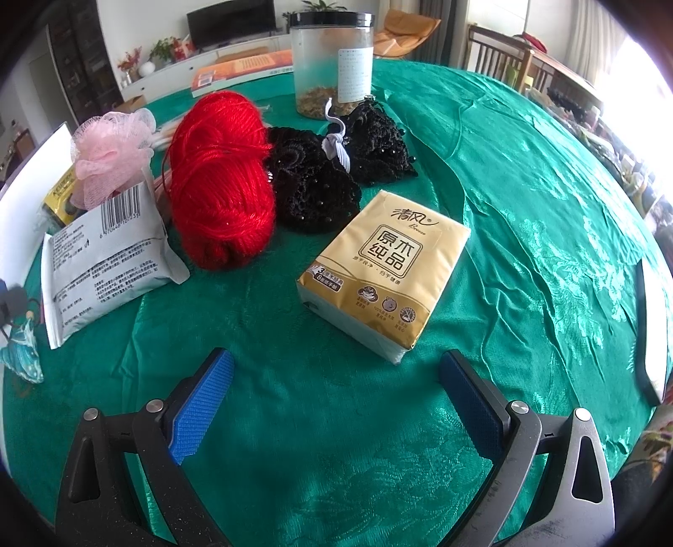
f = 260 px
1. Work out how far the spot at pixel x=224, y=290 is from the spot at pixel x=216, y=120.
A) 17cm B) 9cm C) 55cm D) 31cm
B
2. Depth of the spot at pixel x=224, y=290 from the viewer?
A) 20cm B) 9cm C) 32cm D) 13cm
D
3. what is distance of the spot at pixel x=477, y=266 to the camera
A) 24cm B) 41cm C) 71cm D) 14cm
D
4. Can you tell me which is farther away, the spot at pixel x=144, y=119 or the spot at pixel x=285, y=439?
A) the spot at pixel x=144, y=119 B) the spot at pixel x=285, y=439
A
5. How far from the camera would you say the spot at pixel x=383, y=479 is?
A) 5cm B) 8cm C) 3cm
B
